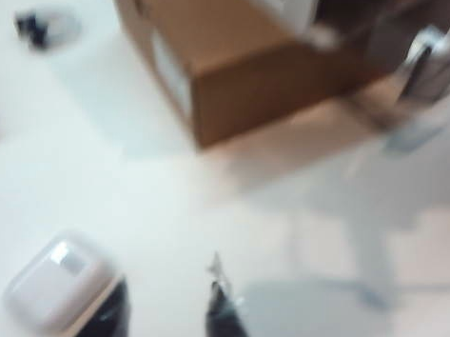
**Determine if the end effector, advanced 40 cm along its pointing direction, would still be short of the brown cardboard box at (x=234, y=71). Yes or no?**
no

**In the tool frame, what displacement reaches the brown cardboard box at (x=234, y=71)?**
It's 22 mm to the right, 26 mm down and 198 mm forward.

